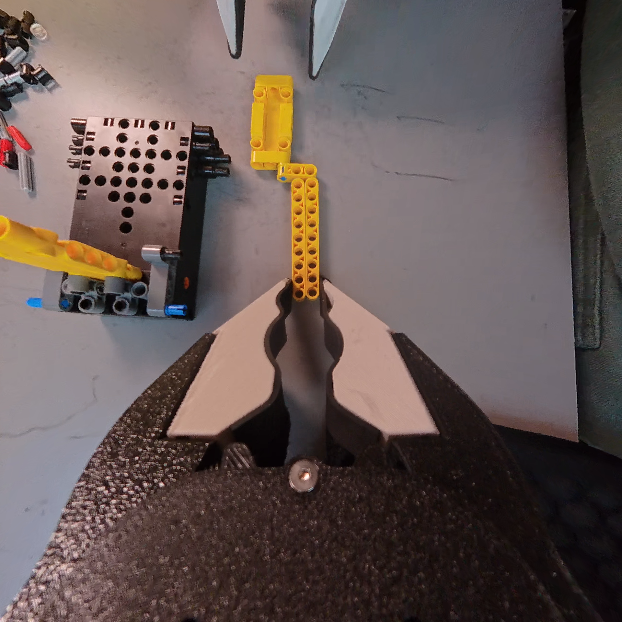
How far does the camera sit from the surface at (x=132, y=140), in inches?
Answer: approximately 5.4 inches
Estimate how far from the lens the surface at (x=561, y=109) is. Measure in inches.
Answer: approximately 6.5 inches
Of the two, the surface at (x=127, y=439) and the surface at (x=487, y=190), which one is farther back?
Answer: the surface at (x=487, y=190)
